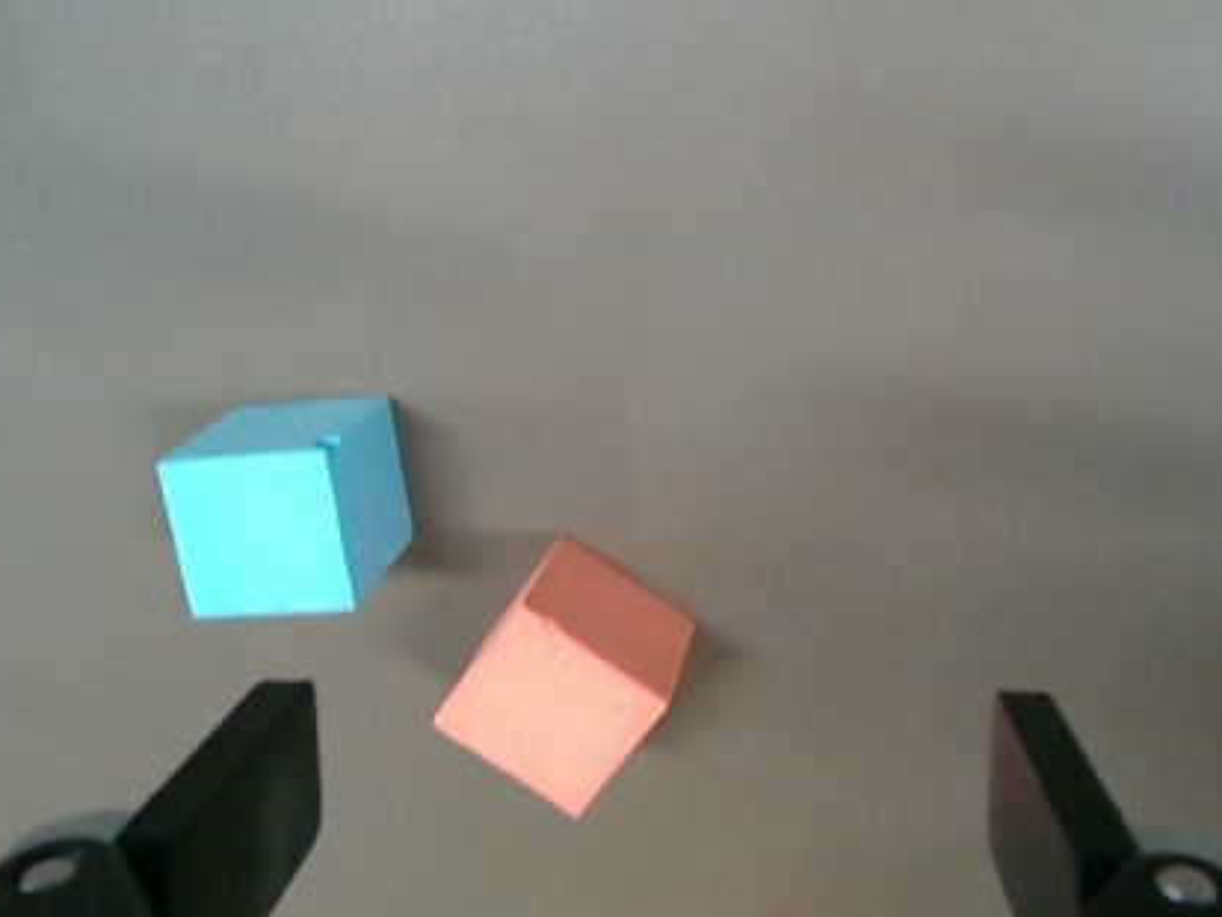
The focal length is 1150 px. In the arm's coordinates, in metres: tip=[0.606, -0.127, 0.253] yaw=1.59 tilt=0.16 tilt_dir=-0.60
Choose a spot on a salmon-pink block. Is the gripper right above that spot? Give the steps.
Salmon-pink block: pixel (572, 675)
Going straight down, the gripper lands at: (764, 337)
Error right in the image ≈ -0.063 m
Error up in the image ≈ -0.107 m
Image right, in the arm's axes = (cos(yaw), sin(yaw)) = (cos(1.59), sin(1.59)) = (-0.019, 1.000)
Image up, in the arm's axes = (-sin(yaw), cos(yaw)) = (-1.000, -0.019)
Move = error right × image right + error up × image up = -0.063 × (-0.019, 1.000) + (-0.107) × (-1.000, -0.019) = (0.108, -0.061) m
Target = tip + move = (0.606, -0.127) + (0.108, -0.061) = (0.714, -0.188) m
Length of the move = √(0.108² + (-0.061)²) = 0.124 m
Lined up (within 0.02 m)? 0.124 ≥ 0.02, so no
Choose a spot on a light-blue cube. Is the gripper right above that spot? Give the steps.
Light-blue cube: pixel (288, 504)
Going straight down, the gripper lands at: (764, 337)
Error right in the image ≈ -0.158 m
Error up in the image ≈ -0.046 m
Image right, in the arm's axes = (cos(yaw), sin(yaw)) = (cos(1.59), sin(1.59)) = (-0.019, 1.000)
Image up, in the arm's axes = (-sin(yaw), cos(yaw)) = (-1.000, -0.019)
Move = error right × image right + error up × image up = -0.158 × (-0.019, 1.000) + (-0.046) × (-1.000, -0.019) = (0.049, -0.157) m
Target = tip + move = (0.606, -0.127) + (0.049, -0.157) = (0.655, -0.284) m
Length of the move = √(0.049² + (-0.157)²) = 0.164 m
Lined up (within 0.02 m)? 0.164 ≥ 0.02, so no
